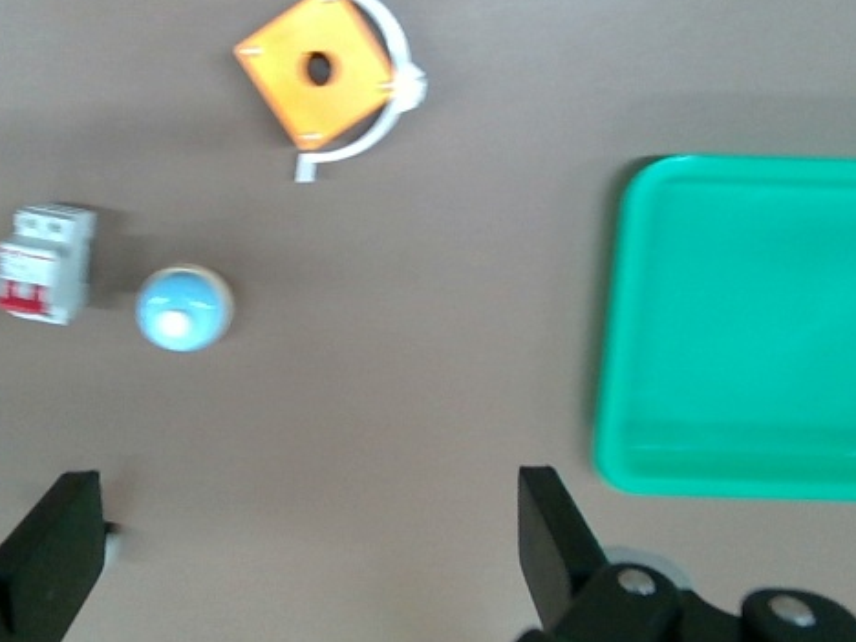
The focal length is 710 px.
How far the fingers are from the circuit breaker located at (42,262) in inches? Leave out the unit.
14.6
